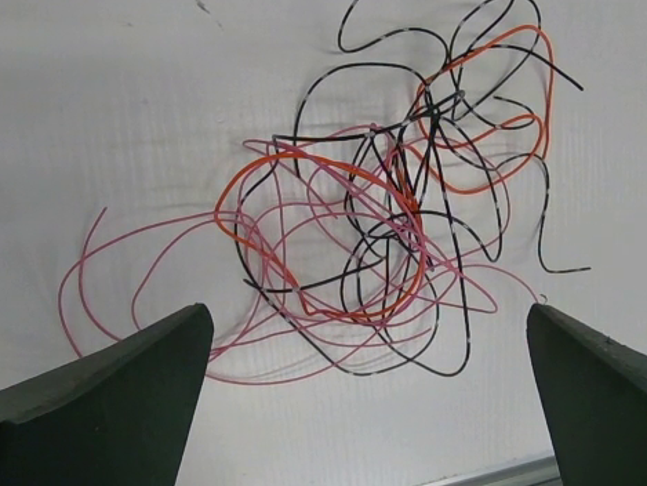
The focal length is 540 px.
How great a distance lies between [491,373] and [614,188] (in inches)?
5.50

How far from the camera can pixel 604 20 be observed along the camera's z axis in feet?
0.993

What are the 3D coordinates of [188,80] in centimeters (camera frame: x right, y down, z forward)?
(-6.4, -7.5, 25.4)

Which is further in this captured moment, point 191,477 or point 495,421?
point 495,421

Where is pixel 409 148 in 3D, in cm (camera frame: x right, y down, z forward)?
(4.4, -5.0, 28.6)

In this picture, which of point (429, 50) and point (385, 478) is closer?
point (429, 50)

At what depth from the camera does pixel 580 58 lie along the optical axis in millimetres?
303

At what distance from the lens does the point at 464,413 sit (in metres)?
0.321

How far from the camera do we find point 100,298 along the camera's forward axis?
259mm

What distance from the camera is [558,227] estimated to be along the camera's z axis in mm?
316

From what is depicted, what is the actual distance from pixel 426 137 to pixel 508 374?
0.512ft

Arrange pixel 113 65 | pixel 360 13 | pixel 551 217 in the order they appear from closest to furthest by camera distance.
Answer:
pixel 113 65 → pixel 360 13 → pixel 551 217

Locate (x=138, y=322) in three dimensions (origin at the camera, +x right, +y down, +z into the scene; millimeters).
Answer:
(-91, 39, 265)

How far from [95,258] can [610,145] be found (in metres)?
0.297

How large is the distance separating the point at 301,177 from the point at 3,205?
0.436 feet

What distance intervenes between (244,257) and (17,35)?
136 millimetres

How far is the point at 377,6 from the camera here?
27.0cm

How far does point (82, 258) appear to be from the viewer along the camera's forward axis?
254 mm

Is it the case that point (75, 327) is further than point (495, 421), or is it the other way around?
point (495, 421)

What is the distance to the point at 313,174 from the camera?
27.5cm

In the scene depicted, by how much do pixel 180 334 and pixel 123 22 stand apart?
6.90 inches

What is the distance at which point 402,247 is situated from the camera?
0.293m

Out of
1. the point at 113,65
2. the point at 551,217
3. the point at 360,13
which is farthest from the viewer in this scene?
the point at 551,217
